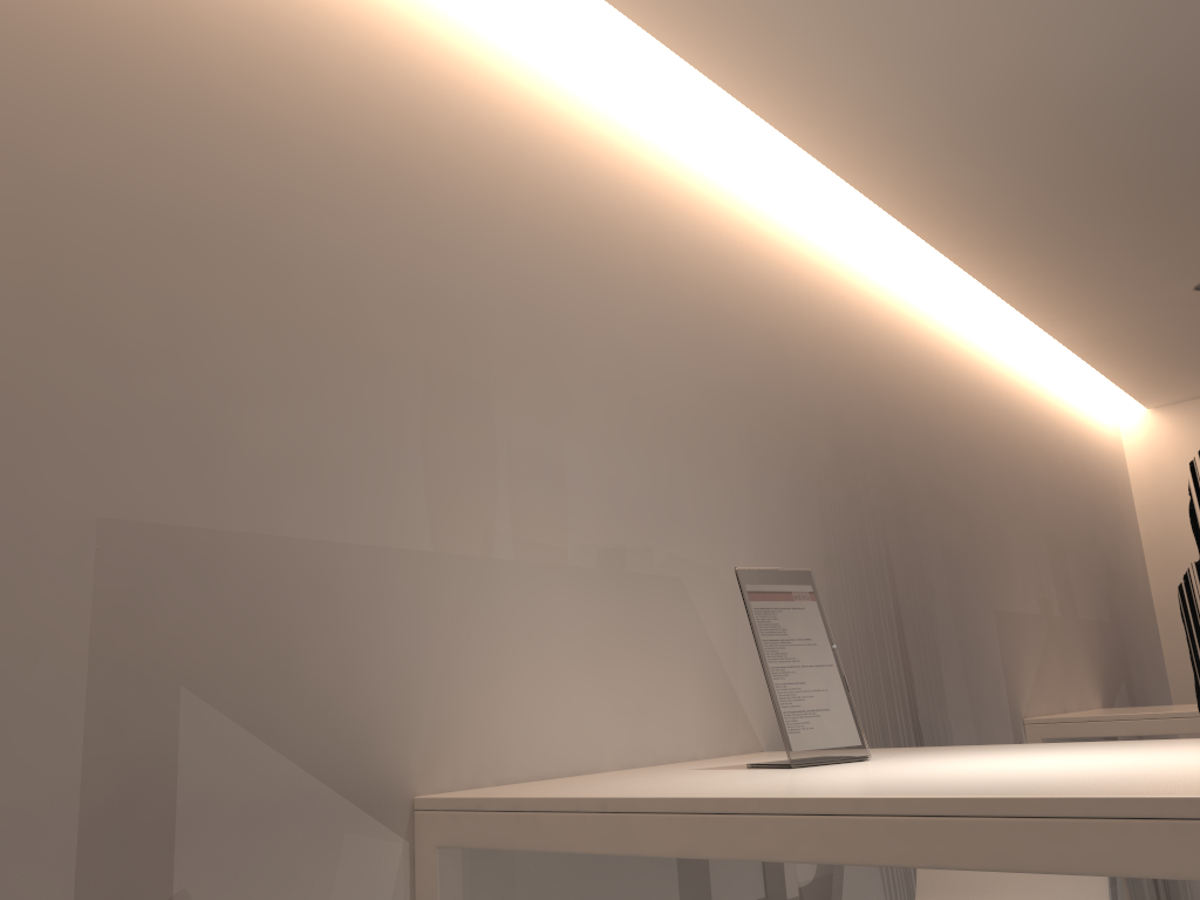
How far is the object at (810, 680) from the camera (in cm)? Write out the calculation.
Opposite edges: (796, 569), (809, 765)
True span: about 33.4 cm
Span in pixels = sqrt((809 - 796)^2 + (765 - 569)^2) = 196 px
Focal length: about 1040 px
Distance from the camera = focal length * true span / span in pixels = 1040 * 33.4 / 196 = 177.2 cm
